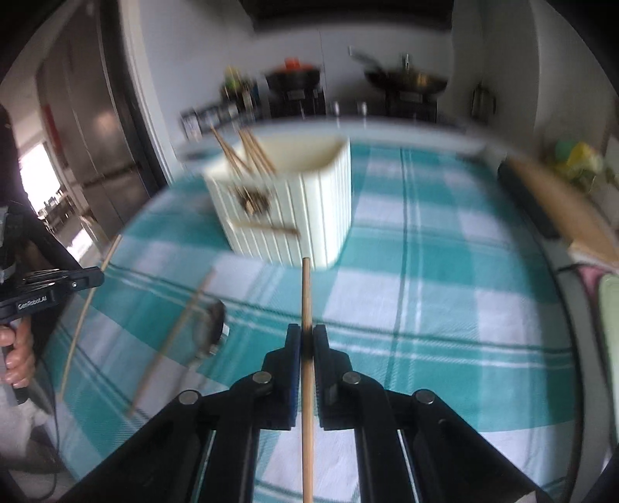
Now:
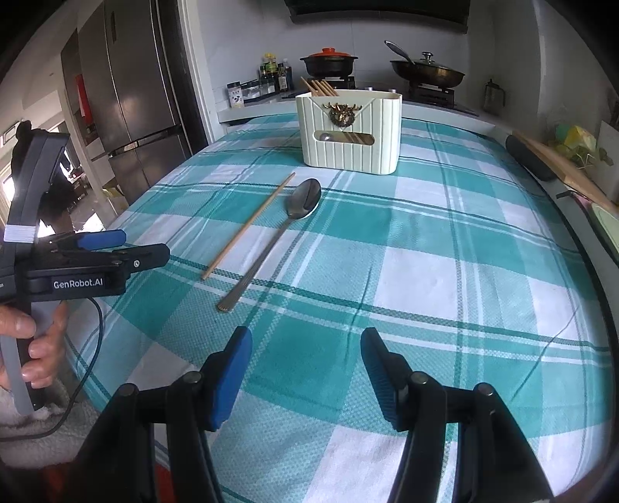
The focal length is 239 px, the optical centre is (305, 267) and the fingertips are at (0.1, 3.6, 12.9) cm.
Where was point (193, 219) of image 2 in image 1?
[123, 333]
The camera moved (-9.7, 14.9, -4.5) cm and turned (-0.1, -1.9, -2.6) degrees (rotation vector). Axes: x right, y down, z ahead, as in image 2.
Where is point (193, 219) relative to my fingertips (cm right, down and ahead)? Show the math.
Match in image 1: (123, 333)
Lens distortion: too large to triangulate
Depth by eye ≈ 31.1 cm
Right of the camera ≈ -16.0 cm
Down from the camera ≈ -6.8 cm
Offset = (right, down, depth) - fingertips = (-16.0, -6.8, 31.1) - (0.1, 3.6, 12.9) = (-16.1, -10.4, 18.2) cm
Is that point where the fingertips would close? no
